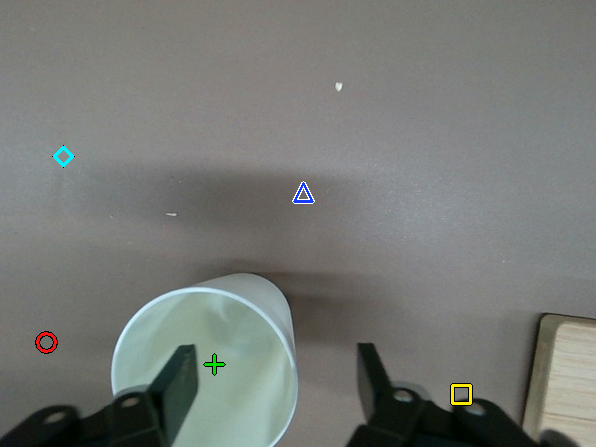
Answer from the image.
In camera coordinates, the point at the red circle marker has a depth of 23.2 cm.
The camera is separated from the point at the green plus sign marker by 20.5 cm.
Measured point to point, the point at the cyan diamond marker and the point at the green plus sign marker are 15.9 cm apart.
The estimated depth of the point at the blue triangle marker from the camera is 21.6 cm.
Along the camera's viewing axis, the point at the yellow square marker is 21.6 cm out.
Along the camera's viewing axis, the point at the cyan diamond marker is 22.4 cm out.
